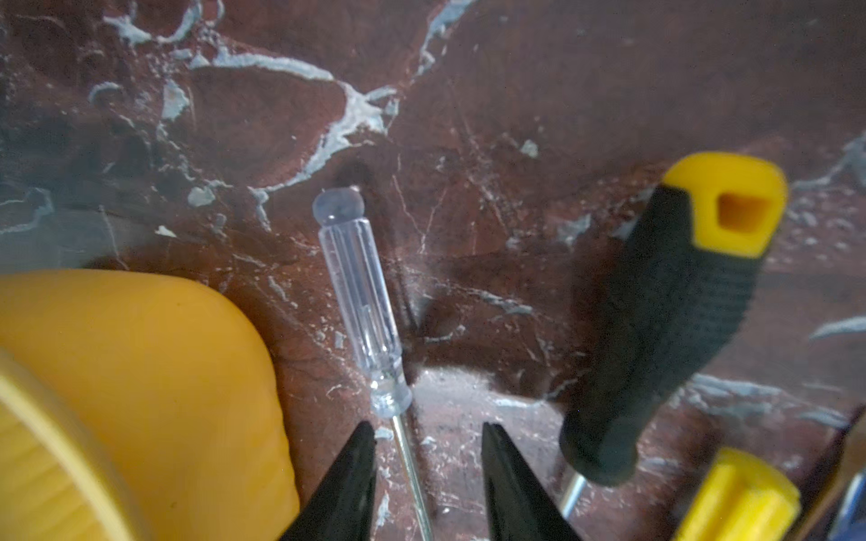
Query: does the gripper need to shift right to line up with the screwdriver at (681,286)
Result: Yep
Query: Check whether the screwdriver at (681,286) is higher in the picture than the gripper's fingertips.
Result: Yep
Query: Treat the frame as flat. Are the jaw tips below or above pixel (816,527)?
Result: Above
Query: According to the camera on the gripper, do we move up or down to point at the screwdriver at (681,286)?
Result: Up
